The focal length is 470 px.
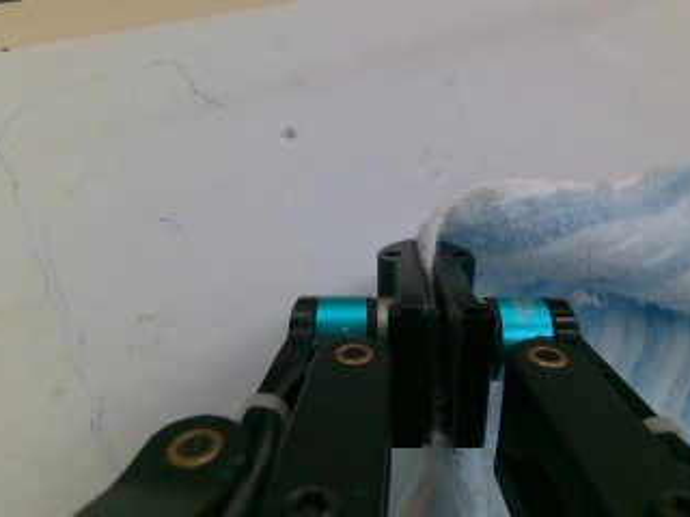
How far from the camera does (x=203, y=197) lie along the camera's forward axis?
0.163 metres

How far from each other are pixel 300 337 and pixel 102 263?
89 millimetres

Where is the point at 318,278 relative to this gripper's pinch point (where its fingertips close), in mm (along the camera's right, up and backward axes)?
(-25, 1, -34)

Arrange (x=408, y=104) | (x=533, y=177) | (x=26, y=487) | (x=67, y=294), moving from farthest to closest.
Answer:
(x=408, y=104) > (x=533, y=177) > (x=67, y=294) > (x=26, y=487)

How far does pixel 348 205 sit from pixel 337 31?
0.116 metres

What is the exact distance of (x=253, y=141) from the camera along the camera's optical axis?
7.12 inches

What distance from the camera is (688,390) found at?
115mm

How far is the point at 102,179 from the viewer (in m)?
0.164

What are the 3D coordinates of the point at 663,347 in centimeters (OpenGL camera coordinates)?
(8.7, -2.5, -12.2)

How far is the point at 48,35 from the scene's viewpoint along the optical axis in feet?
0.691

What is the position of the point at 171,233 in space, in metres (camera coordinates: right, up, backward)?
(-0.055, 0.008, -0.153)

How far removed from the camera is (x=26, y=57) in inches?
7.84

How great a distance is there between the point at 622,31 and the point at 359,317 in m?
0.281

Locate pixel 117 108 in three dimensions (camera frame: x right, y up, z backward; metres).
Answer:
(-0.087, 0.058, -0.185)

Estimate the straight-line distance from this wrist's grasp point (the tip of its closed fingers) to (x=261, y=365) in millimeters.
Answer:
48

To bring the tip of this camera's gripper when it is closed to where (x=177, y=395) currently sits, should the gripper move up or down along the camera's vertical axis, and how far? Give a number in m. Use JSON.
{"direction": "down", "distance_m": 0.028}

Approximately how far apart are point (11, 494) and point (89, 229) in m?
0.075

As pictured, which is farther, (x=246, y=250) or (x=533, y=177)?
(x=533, y=177)

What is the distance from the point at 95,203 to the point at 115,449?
0.081m

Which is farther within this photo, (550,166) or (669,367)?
(550,166)

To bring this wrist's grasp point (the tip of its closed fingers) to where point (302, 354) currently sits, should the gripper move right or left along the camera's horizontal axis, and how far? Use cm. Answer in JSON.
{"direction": "left", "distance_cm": 2.4}

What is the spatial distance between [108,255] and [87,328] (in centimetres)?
2.5

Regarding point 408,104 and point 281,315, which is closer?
point 281,315

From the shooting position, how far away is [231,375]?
127 millimetres

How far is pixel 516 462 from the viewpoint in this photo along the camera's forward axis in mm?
71

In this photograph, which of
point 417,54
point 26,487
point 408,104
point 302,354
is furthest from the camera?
point 417,54

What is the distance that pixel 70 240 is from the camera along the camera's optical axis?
148 mm
